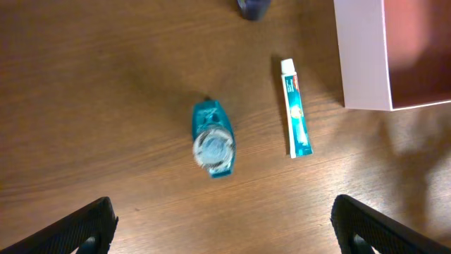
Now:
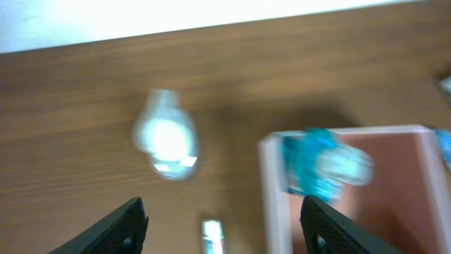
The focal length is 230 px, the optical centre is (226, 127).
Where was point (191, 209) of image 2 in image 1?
[262, 53]
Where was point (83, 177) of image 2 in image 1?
[147, 27]
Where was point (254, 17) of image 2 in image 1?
out of view
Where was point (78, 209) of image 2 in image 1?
[149, 60]
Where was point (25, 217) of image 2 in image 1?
[99, 72]
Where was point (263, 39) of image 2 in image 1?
out of view
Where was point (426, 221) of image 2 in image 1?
out of view
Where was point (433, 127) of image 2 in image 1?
out of view
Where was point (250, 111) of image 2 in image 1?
out of view
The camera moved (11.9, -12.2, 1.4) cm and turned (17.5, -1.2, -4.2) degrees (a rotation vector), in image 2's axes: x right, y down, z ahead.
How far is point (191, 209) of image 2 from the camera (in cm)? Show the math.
Same point in image 1: (262, 53)
Lens distortion: small
Without the rotation = (262, 53) rotated by (-17.5, 1.2, 4.2) degrees = (268, 128)
Parallax in y = 128 − 209 = -81 px
Pixels from centre = 128 − 127 = 1 px
Depth = (focal length × move down − pixels from centre × move ahead) / parallax = (230 × (-12.2) − 1 × 1.4) / (-81) = (-2806 − 1.4) / (-81) = -2807.4 / (-81) = 34.7 cm
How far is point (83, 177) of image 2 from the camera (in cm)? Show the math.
Same point in image 1: (147, 27)
Lens distortion: small
Without the rotation = (147, 27) rotated by (-17.5, 1.2, 4.2) degrees = (163, 98)
Parallax in x = 163 − 83 = 80 px
Pixels from centre = 163 − 226 = -63 px
Depth = (focal length × move right − pixels from centre × move ahead) / parallax = (230 × 11.9 − (-63) × 1.4) / 80 = (2737 − (-88.2)) / 80 = 2825.2 / 80 = 35.3 cm
